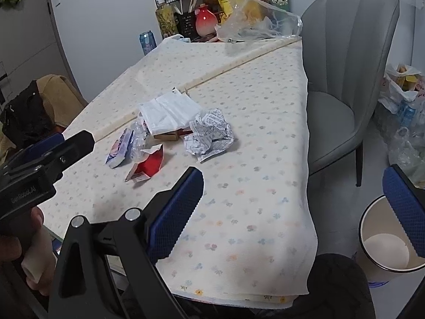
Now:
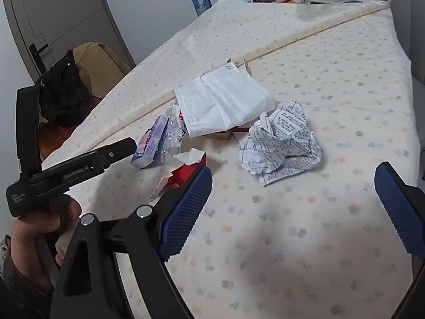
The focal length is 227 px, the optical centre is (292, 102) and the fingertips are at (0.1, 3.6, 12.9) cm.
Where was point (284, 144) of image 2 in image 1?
[210, 130]
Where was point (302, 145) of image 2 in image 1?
[221, 131]
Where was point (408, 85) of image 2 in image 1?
[303, 95]
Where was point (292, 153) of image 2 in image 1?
[215, 136]
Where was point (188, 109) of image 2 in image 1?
[149, 118]
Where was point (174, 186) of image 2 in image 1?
[142, 174]
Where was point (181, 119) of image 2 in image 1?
[144, 125]
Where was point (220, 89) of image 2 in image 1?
[170, 105]
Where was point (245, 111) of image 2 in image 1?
[187, 119]
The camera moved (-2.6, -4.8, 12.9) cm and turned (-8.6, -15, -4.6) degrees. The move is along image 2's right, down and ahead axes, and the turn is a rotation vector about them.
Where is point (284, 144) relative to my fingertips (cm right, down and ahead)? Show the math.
In image 1: (210, 130)
Lens distortion: small
With the camera's turn undone = (210, 130) rotated by (8.6, 15, 4.6) degrees = (272, 91)
Disparity in y = 91 - 144 = -53 px
Pixels from centre = 91 - 102 = -11 px
Depth = (focal length * move down - pixels from centre * move ahead) / disparity = (227 * (-4.8) - (-11) * 12.9) / (-53) = (-1089.6 - (-141.9)) / (-53) = -947.7 / (-53) = 17.9 cm
Right of the camera = (x - centre x) * depth / focal length = (284 - 292) * 17.9 / 227 = -0.6 cm
Down from the camera = (y - centre y) * depth / focal length = (144 - 102) * 17.9 / 227 = 3.3 cm
Offset = (right, down, depth) - fingertips = (-0.6, 3.3, 17.9) - (0.1, 3.6, 12.9) = (-0.7, -0.3, 5.0) cm
Is that point where the fingertips would close? no
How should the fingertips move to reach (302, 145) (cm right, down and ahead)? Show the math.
In image 1: (221, 131)
Lens distortion: small
With the camera's turn undone = (221, 131) rotated by (8.6, 15, 4.6) degrees = (282, 93)
Disparity in y = 93 - 145 = -52 px
Pixels from centre = 93 - 102 = -9 px
Depth = (focal length * move down - pixels from centre * move ahead) / disparity = (227 * (-4.8) - (-9) * 12.9) / (-52) = (-1089.6 - (-116.1)) / (-52) = -973.5 / (-52) = 18.7 cm
Right of the camera = (x - centre x) * depth / focal length = (302 - 292) * 18.7 / 227 = 0.8 cm
Down from the camera = (y - centre y) * depth / focal length = (145 - 102) * 18.7 / 227 = 3.5 cm
Offset = (right, down, depth) - fingertips = (0.8, 3.5, 18.7) - (0.1, 3.6, 12.9) = (0.7, -0.1, 5.8) cm
Is that point where the fingertips would close? no
